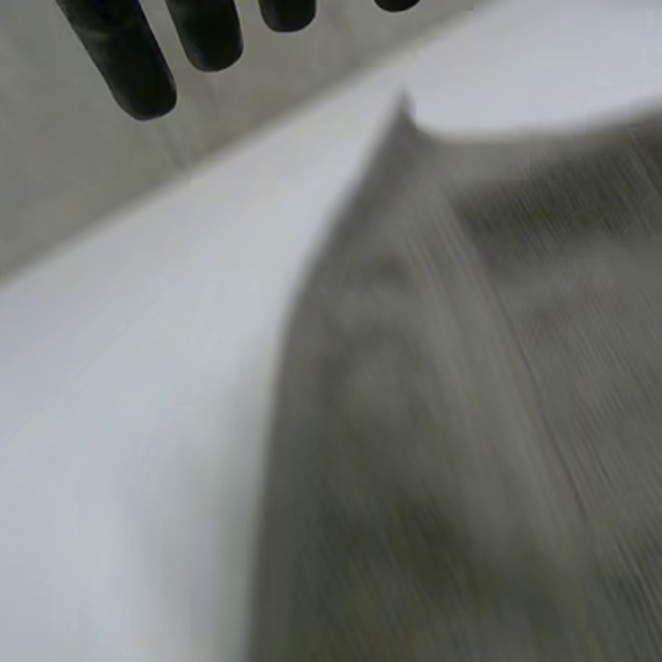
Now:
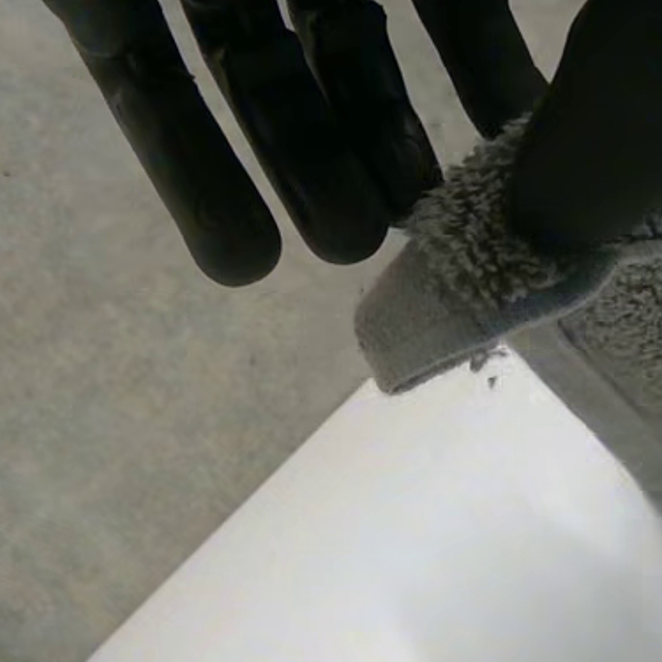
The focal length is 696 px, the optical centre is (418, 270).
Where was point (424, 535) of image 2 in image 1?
[61, 407]
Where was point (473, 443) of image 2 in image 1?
[157, 313]
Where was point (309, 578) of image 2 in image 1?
out of view
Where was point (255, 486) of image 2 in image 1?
out of view
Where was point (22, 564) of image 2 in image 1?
out of view
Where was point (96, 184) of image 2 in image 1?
out of view
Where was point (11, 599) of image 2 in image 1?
out of view
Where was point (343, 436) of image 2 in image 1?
[7, 302]
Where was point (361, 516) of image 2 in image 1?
out of view
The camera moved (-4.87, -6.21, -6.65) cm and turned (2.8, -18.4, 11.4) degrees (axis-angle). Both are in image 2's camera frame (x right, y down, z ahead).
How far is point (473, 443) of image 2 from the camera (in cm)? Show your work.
Match in image 1: (157, 313)
Lens distortion: small
Without the rotation = (157, 313) rotated by (-2.8, 18.4, -11.4) degrees = (406, 370)
Shift in y = 370 − 443 = -73 px
Pixels from centre = 370 − 270 = 100 px
Depth = (focal length × move down − pixels from centre × move ahead) / shift = (696 × (-6.21) − 100 × (-6.65)) / (-73) = (-4322.16 − (-665)) / (-73) = -3657.16 / (-73) = 50.1 cm
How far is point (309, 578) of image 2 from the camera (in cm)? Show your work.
Match in image 1: out of view, so can't triangulate
Estimated depth ≈ 50.5 cm
